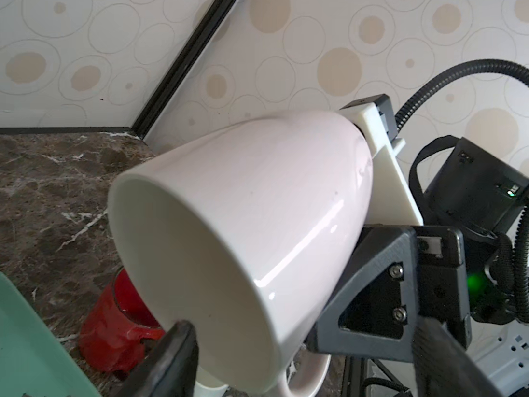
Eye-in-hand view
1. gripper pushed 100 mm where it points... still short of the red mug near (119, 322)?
Yes.
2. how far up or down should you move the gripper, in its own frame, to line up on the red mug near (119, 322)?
Down: 219 mm.
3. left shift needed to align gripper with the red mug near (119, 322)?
Yes.
